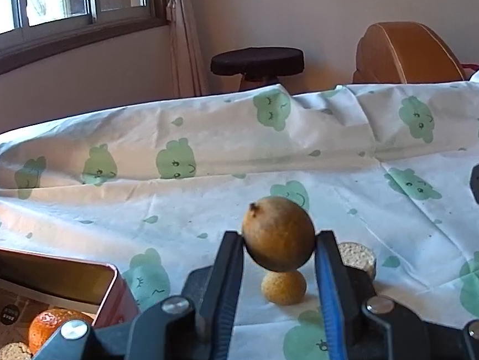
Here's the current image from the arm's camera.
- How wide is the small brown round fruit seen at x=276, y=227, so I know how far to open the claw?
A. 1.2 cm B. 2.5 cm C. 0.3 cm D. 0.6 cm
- B
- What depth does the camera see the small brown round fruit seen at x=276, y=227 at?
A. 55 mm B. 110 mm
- B
